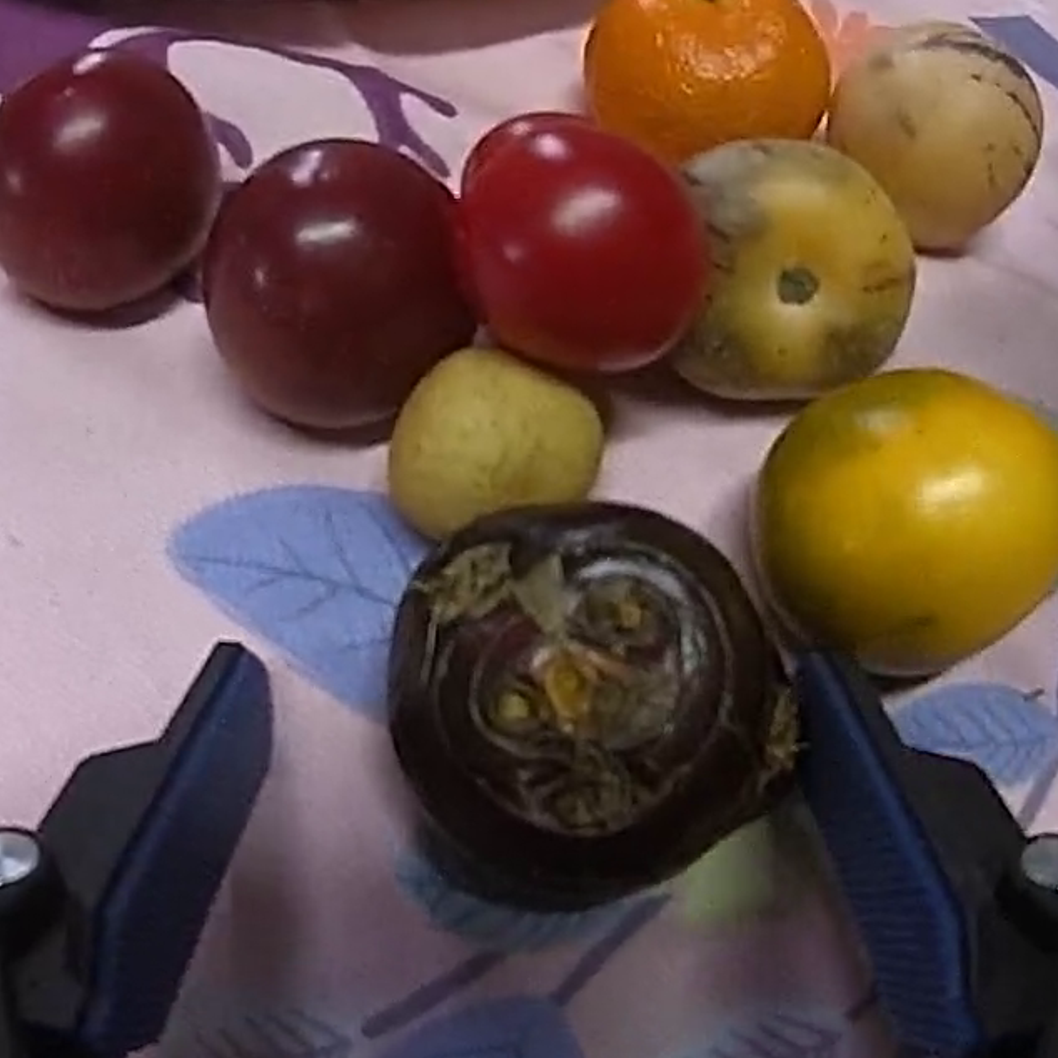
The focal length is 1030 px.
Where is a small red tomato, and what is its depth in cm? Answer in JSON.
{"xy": [588, 272], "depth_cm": 11.8}
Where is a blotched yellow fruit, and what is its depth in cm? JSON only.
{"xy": [921, 506], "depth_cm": 10.6}
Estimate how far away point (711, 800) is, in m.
0.098
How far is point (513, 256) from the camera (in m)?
0.119
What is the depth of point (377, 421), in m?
0.139
